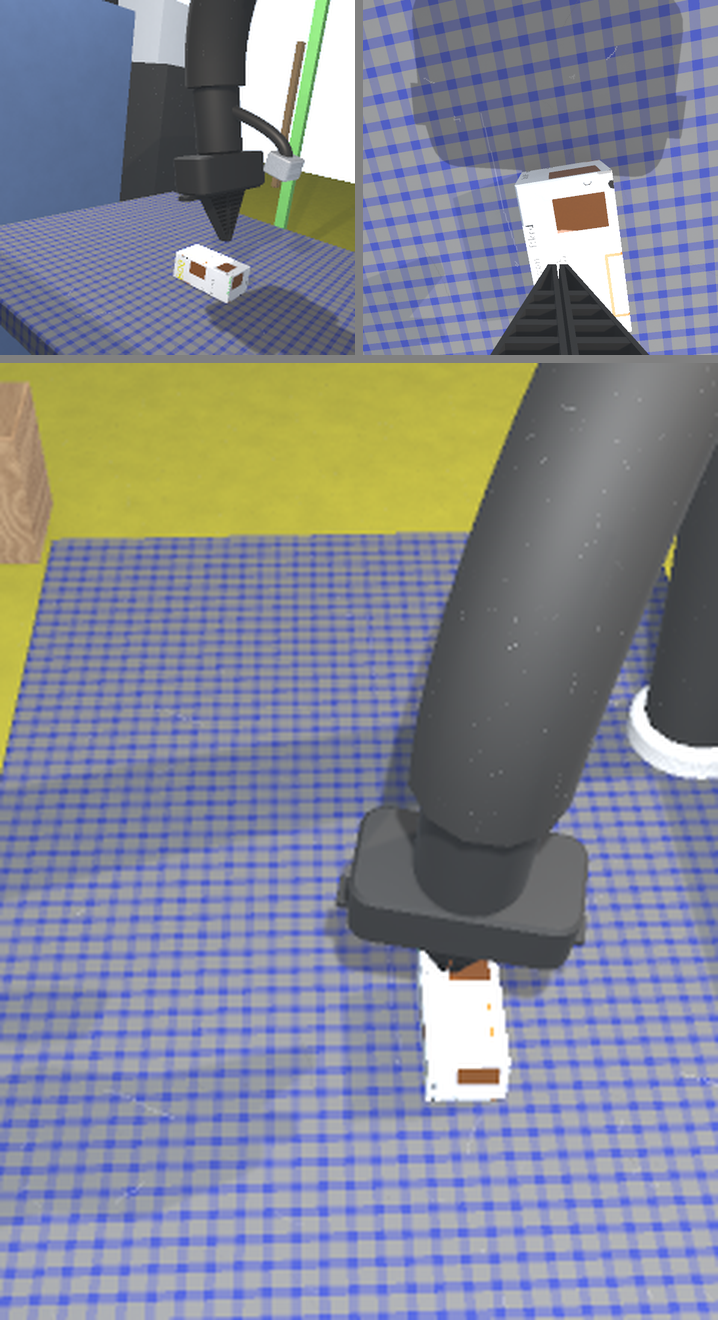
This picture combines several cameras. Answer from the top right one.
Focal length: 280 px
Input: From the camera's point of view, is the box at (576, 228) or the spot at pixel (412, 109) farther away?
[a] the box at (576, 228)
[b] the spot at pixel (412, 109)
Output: b
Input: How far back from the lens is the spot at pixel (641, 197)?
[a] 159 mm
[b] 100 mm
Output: a
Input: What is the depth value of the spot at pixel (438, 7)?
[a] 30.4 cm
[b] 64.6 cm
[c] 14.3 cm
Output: c
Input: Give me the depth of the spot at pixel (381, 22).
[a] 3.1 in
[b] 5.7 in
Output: b
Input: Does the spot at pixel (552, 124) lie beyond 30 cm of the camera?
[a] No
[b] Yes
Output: a
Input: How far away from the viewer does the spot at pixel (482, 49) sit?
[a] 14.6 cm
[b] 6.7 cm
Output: a
